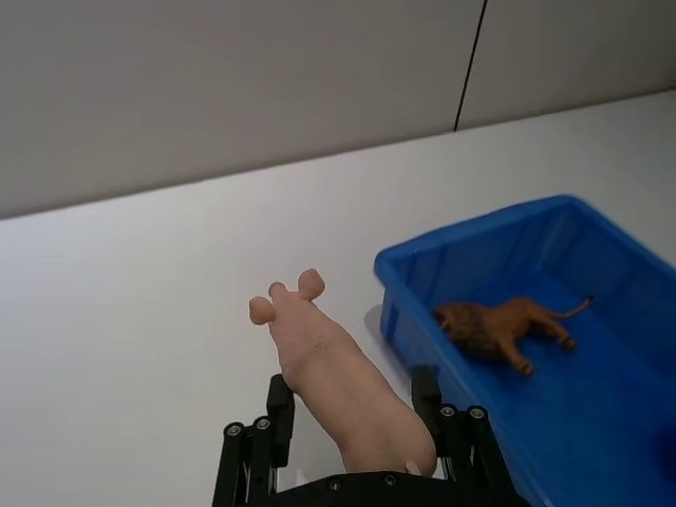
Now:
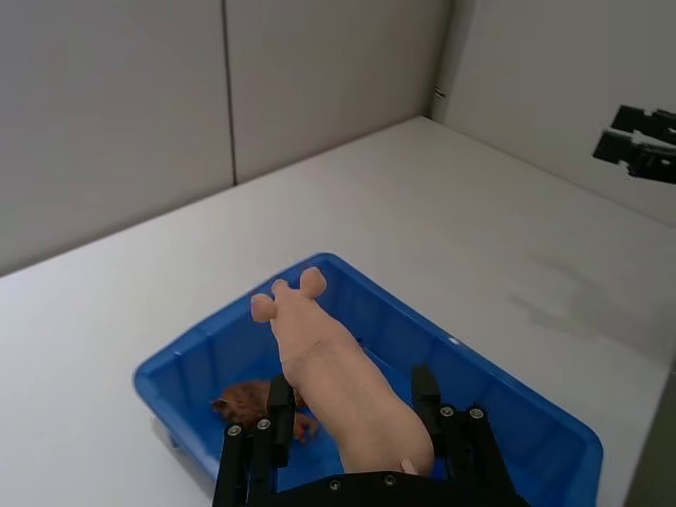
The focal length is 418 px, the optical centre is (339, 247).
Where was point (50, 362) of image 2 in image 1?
[284, 243]
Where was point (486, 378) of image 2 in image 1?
out of view
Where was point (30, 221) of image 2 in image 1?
[283, 124]
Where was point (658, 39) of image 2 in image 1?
out of view
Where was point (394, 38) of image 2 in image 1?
out of view
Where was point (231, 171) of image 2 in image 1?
[455, 117]
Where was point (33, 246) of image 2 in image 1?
[279, 148]
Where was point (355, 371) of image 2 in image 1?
moved
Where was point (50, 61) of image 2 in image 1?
out of view
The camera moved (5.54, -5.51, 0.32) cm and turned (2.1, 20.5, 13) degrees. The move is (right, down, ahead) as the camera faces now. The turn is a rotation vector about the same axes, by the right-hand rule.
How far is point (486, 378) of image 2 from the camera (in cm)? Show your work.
In image 1: out of view, so can't triangulate
Depth ≈ 28.0 cm
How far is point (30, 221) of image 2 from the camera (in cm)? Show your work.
In image 1: (283, 124)
Lens distortion: small
Without the rotation = (283, 124) rotated by (-2.1, -20.5, -13) degrees = (89, 161)
Parallax in y = 161 − 221 = -60 px
Pixels from centre = 161 − 247 = -86 px
Depth = (focal length × move down − pixels from centre × move ahead) ÷ parallax = (418 × (-5.51) − (-86) × 0.32) ÷ (-60) = (-2303.18 − (-27.52)) ÷ (-60) = -2275.66 ÷ (-60) = 37.9 cm
